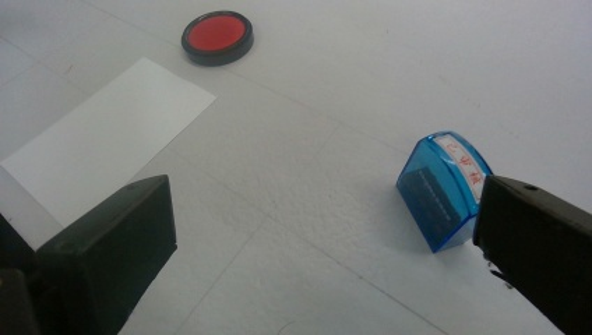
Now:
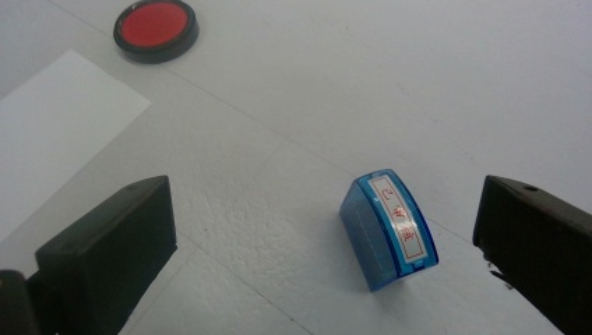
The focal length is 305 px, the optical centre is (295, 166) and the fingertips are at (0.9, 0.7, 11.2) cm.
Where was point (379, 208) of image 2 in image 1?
[446, 158]
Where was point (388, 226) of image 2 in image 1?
[457, 173]
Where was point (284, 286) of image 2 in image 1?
[350, 249]
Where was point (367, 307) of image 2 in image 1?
[431, 266]
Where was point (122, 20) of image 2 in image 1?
[189, 29]
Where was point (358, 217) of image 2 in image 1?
[421, 176]
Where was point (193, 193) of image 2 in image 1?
[259, 171]
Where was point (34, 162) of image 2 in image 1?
[115, 149]
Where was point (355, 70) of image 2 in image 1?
[398, 66]
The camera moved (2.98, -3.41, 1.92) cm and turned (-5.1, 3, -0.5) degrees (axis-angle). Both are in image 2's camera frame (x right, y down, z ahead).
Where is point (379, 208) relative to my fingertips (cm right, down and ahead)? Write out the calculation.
Same point in image 1: (446, 158)
Lens distortion: small
With the camera's turn undone = (446, 158) rotated by (5.1, -3, 0.5) degrees = (428, 132)
Shift in y = 132 − 208 = -76 px
Pixels from centre = 132 − 166 = -34 px
Depth = (focal length × move down − pixels from centre × move ahead) ÷ shift = (305 × (-3.41) − (-34) × 1.92) ÷ (-76) = (-1040.05 − (-65.28)) ÷ (-76) = -974.77 ÷ (-76) = 12.8 cm
Right of the camera = (x − centre x) × depth ÷ focal length = (379 − 295) × 12.8 ÷ 305 = 3.5 cm
Down from the camera = (y − centre y) × depth ÷ focal length = (208 − 166) × 12.8 ÷ 305 = 1.8 cm
Offset = (right, down, depth) − fingertips = (3.5, 1.8, 12.8) − (0.9, 0.7, 11.2) = (2.6, 1.1, 1.6) cm
Is that point where the fingertips would close? maybe
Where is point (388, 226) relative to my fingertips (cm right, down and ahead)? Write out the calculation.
Same point in image 1: (457, 173)
Lens distortion: small
With the camera's turn undone = (457, 173) rotated by (5.1, -3, 0.5) degrees = (437, 147)
Shift in y = 147 − 226 = -79 px
Pixels from centre = 147 − 166 = -19 px
Depth = (focal length × move down − pixels from centre × move ahead) ÷ shift = (305 × (-3.41) − (-19) × 1.92) ÷ (-79) = (-1040.05 − (-36.48)) ÷ (-79) = -1003.57 ÷ (-79) = 12.7 cm
Right of the camera = (x − centre x) × depth ÷ focal length = (388 − 295) × 12.7 ÷ 305 = 3.9 cm
Down from the camera = (y − centre y) × depth ÷ focal length = (226 − 166) × 12.7 ÷ 305 = 2.5 cm
Offset = (right, down, depth) − fingertips = (3.9, 2.5, 12.7) − (0.9, 0.7, 11.2) = (3.0, 1.8, 1.5) cm
Is that point where the fingertips would close? no
